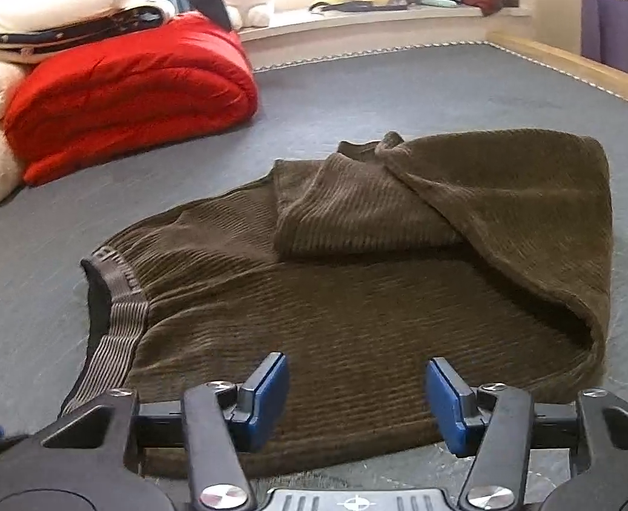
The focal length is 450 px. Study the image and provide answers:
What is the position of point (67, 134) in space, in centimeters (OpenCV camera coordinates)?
(-55.6, -26.8, 87.8)

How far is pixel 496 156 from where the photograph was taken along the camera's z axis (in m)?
0.411

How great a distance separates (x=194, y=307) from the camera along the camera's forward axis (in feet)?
1.250

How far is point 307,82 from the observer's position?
120.4cm

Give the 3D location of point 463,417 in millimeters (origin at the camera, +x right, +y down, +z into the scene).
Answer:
(32, 35, 90)

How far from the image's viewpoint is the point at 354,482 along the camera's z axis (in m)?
0.268

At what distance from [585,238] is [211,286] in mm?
345

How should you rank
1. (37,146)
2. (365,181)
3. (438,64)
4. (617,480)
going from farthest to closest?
(438,64)
(37,146)
(365,181)
(617,480)

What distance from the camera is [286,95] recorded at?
111.6cm

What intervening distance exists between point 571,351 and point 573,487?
306 mm

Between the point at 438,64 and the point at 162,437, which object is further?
the point at 438,64

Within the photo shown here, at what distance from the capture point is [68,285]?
0.540 m

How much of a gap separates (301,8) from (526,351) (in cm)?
160.9

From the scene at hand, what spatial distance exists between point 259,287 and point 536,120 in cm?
65.7

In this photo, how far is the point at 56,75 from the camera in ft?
2.621

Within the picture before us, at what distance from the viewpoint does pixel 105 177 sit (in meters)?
0.866

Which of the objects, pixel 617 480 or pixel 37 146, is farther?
pixel 37 146
